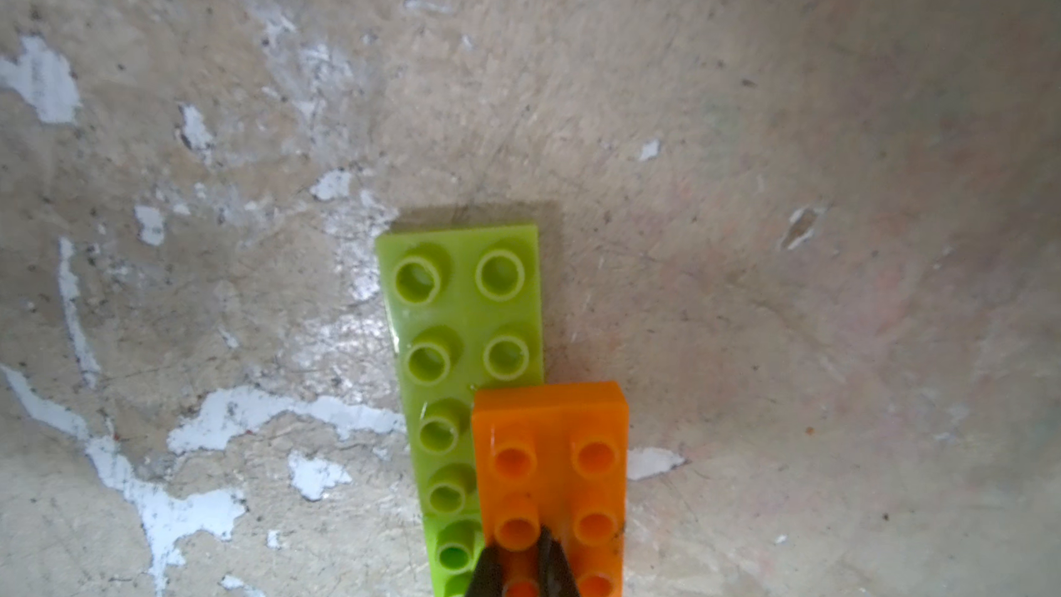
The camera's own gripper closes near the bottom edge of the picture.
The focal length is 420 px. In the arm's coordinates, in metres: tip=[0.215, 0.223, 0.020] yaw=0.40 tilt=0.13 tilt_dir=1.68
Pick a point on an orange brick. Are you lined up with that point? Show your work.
Orange brick: at (553, 473)
Going straight down, the gripper lands at: (518, 567)
Offset right in the image ≈ 0.007 m
Offset up in the image ≈ 0.024 m
Image right, in the arm's axes = (cos(yaw), sin(yaw)) = (cos(0.40), sin(0.40)) = (0.921, 0.389)
Image up, in the arm's axes = (-sin(yaw), cos(yaw)) = (-0.389, 0.921)
Move = offset right × image right + offset up × image up = 0.007 × (0.921, 0.389) + 0.024 × (-0.389, 0.921) = (-0.003, 0.025) m
New position = tip + move = (0.215, 0.223) + (-0.003, 0.025) = (0.212, 0.248) m
Distance to move = √((-0.003)² + 0.025²) = 0.025 m
Lined up (within 0.02 m)? 0.025 ≥ 0.02, so no
